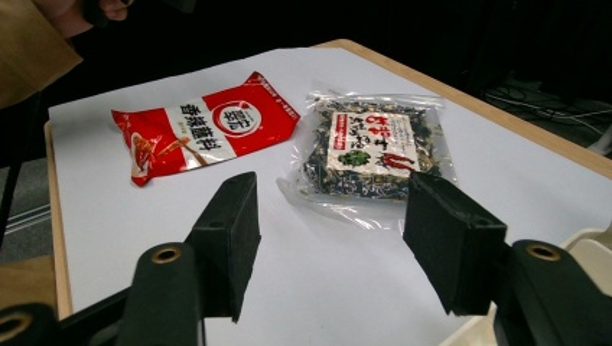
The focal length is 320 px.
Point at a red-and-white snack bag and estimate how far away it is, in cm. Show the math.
Location: (192, 134)
Endpoints: (129, 147), (284, 100)
Apparent size = √((284 − 129)² + (147 − 100)²) = 162 px
Real size ≈ 20.8 cm
Distance from the camera = focal length × real size ÷ apparent size = 320 × 20.8 ÷ 162 = 41.1 cm
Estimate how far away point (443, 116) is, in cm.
43.7
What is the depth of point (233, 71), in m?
0.551
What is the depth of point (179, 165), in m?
0.356
